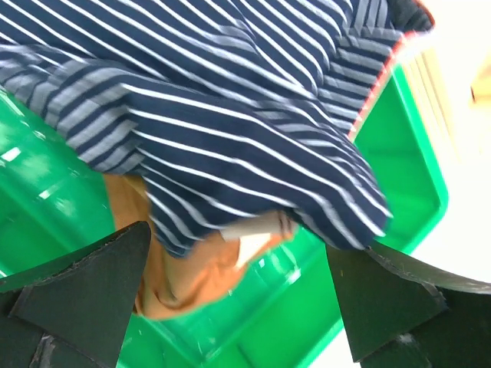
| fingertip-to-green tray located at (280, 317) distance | 12.2 cm |
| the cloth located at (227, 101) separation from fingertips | 7.2 cm |
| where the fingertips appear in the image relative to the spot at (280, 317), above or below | above |
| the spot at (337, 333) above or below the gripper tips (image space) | below |
